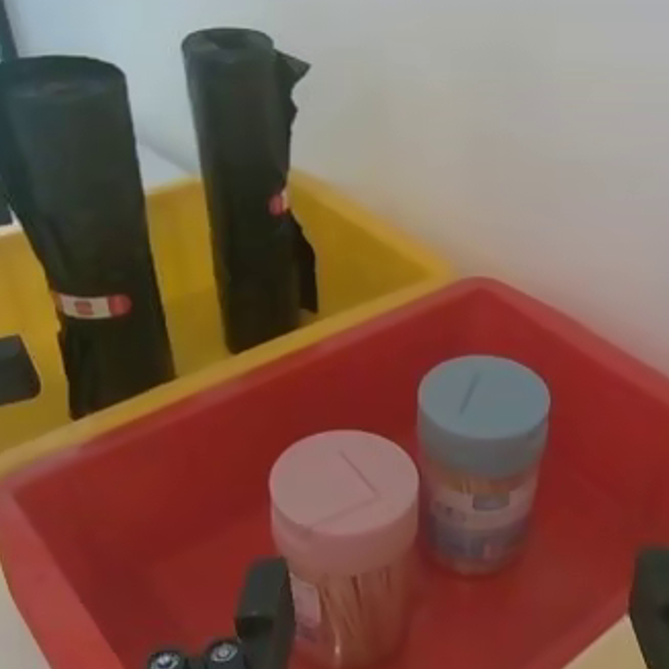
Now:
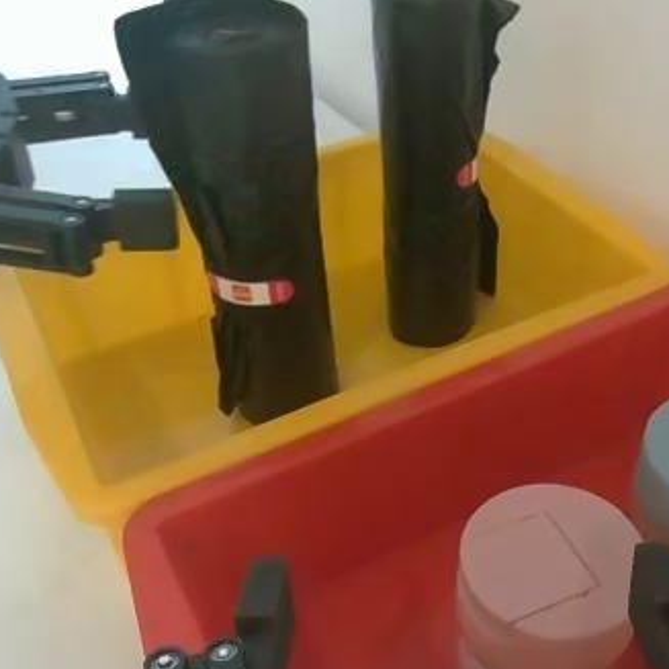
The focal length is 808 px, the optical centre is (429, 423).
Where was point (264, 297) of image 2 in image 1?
[104, 310]
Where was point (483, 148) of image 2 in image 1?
[292, 182]
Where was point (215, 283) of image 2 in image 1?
[59, 300]
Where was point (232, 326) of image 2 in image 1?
[77, 338]
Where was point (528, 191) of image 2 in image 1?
[336, 217]
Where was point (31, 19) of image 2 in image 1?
out of view
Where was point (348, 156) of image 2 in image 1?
[176, 195]
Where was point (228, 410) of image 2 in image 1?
[78, 416]
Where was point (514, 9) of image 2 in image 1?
[305, 67]
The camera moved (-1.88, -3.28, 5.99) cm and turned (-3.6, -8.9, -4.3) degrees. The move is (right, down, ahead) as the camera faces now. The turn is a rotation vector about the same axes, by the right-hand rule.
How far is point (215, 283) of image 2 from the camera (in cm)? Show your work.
In image 1: (59, 300)
Lens distortion: small
Without the rotation = (59, 300) rotated by (3.6, 8.9, 4.3) degrees = (210, 234)
Shift in y = 234 - 283 = -49 px
Pixels from centre = 234 - 423 = -189 px
Depth = (focal length × move down - pixels from centre × move ahead) / shift = (808 × (-3.28) - (-189) × 5.99) / (-49) = (-2650.24 - (-1132.11)) / (-49) = -1518.13 / (-49) = 31.0 cm
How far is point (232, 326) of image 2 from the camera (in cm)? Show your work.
In image 1: (77, 338)
Lens distortion: small
Without the rotation = (77, 338) rotated by (3.6, 8.9, 4.3) degrees = (224, 271)
Shift in y = 271 - 326 = -55 px
Pixels from centre = 271 - 423 = -152 px
Depth = (focal length × move down - pixels from centre × move ahead) / shift = (808 × (-3.28) - (-152) × 5.99) / (-55) = (-2650.24 - (-910.48)) / (-55) = -1739.76 / (-55) = 31.6 cm
